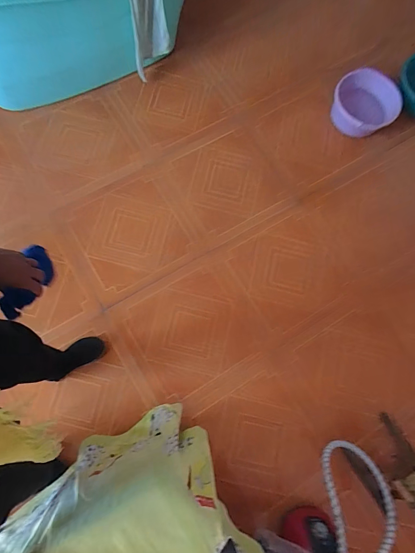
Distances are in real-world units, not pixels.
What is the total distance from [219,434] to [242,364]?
276 millimetres

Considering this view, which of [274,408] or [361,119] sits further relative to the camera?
[361,119]

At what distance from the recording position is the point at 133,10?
3.925 feet

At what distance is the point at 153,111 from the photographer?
1.427 m

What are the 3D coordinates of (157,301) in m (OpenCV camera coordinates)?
(-0.208, 0.104, 1.232)

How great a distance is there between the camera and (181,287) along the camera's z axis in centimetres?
125.2

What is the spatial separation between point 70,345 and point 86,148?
914 millimetres

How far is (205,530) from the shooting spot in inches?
21.84

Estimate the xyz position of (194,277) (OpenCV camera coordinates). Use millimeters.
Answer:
(-60, 7, 1274)

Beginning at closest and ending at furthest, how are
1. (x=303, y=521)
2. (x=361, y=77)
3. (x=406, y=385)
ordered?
(x=303, y=521) → (x=406, y=385) → (x=361, y=77)

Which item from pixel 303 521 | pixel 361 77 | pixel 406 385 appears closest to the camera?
pixel 303 521

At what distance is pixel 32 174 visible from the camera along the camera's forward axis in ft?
4.282

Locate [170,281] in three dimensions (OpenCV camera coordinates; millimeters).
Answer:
(-156, 22, 1252)

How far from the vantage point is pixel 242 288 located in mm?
1281

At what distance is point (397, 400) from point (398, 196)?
890 mm

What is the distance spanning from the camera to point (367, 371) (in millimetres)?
1252

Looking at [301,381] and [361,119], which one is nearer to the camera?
[301,381]

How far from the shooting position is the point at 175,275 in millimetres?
1261

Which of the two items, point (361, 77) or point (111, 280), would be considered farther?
point (361, 77)

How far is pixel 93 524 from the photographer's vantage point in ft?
1.787

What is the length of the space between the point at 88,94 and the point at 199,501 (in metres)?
1.602

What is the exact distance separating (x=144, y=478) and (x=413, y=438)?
1.080 m

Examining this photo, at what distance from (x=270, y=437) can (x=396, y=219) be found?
1.099m
